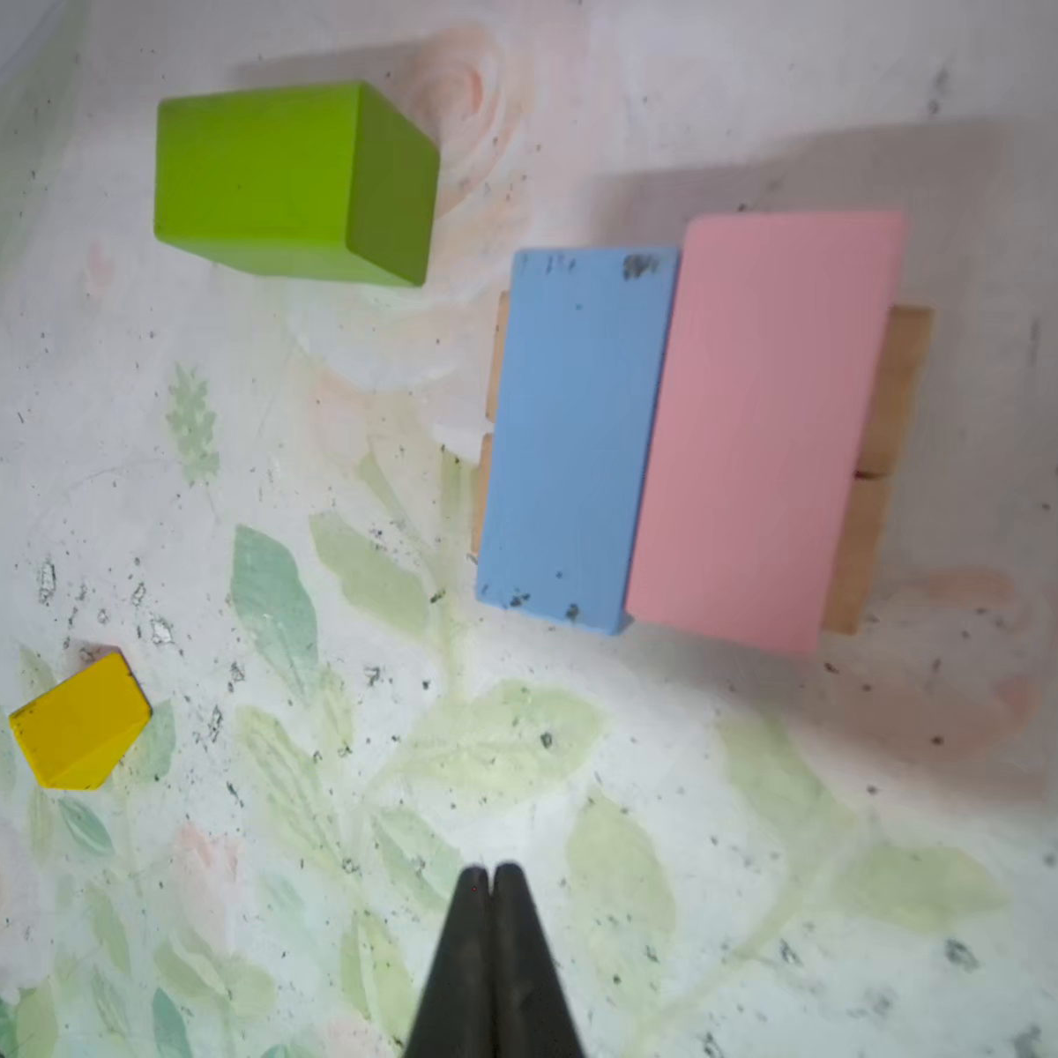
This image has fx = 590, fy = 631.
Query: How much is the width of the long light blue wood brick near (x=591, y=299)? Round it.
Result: 1 inch or so.
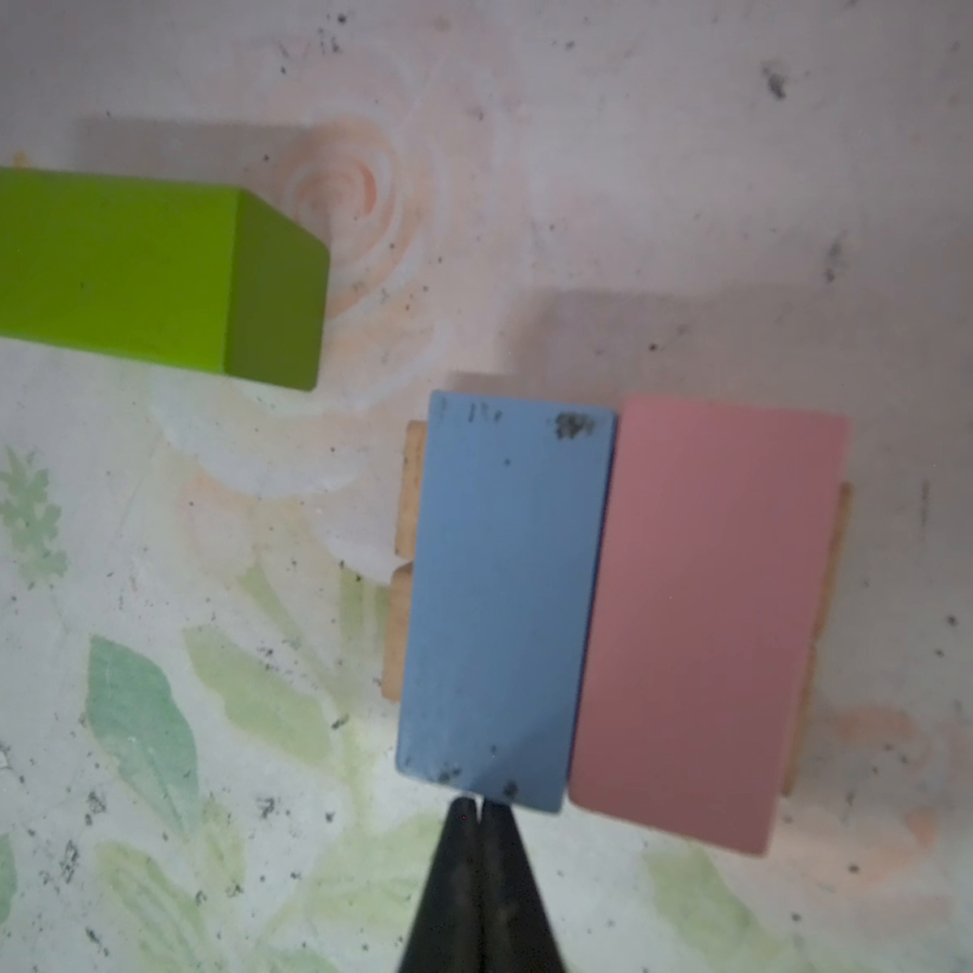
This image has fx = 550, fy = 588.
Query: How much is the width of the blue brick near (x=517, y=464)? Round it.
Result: 1 inch or so.
